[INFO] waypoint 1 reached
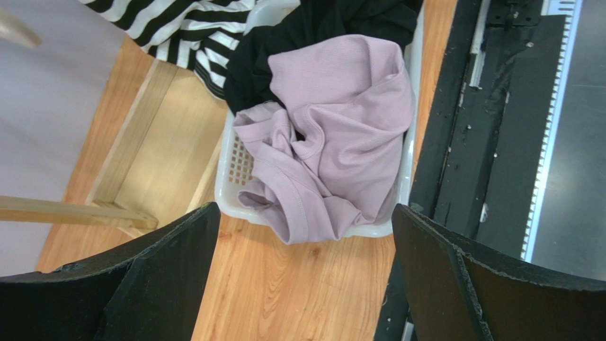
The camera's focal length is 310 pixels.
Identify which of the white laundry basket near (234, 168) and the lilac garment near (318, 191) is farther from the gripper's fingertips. the white laundry basket
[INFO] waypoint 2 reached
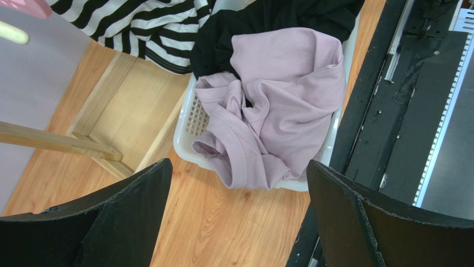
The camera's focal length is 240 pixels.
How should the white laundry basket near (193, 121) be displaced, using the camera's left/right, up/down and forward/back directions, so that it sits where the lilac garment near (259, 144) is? right: 117 millimetres, down: 40 millimetres, back: 83 millimetres
